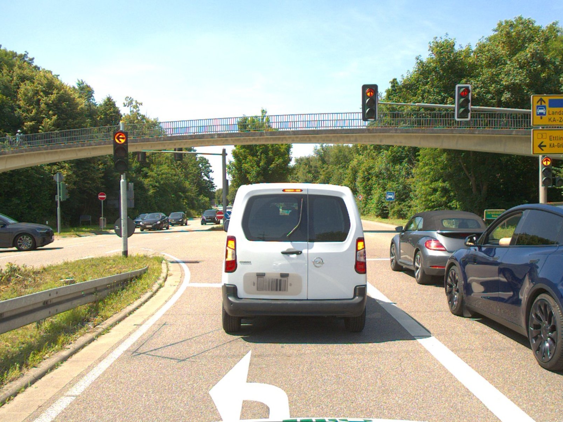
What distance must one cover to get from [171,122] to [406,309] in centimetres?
3305

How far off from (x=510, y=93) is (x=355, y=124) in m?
10.2

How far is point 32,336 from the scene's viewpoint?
6436 mm

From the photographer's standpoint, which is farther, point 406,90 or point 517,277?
point 406,90

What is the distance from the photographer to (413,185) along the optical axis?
55.3m

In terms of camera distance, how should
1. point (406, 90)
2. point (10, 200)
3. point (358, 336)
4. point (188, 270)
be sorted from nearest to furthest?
point (358, 336) < point (188, 270) < point (406, 90) < point (10, 200)

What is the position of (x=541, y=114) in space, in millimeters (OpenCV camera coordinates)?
(10406, -3698, 22497)

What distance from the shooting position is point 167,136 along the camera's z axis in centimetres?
4278

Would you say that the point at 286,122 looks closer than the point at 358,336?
No

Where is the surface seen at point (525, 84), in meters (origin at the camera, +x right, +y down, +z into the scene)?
(17.85, -8.82, 41.12)

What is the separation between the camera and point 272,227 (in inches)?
321

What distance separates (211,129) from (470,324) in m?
32.7

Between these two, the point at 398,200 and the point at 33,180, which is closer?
the point at 33,180

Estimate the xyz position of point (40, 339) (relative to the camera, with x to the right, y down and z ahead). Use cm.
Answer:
(-262, 134, 627)

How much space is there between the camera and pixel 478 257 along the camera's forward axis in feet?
25.3

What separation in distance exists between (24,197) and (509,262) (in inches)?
2054

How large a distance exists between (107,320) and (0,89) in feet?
188

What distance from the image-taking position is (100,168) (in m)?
68.1

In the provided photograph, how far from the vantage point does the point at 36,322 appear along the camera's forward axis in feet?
20.7

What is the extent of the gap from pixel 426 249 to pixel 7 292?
7.71 m

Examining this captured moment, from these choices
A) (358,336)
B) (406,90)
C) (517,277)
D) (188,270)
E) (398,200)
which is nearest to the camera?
(517,277)

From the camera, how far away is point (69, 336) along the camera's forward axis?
21.3ft

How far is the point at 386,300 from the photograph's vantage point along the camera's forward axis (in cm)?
959
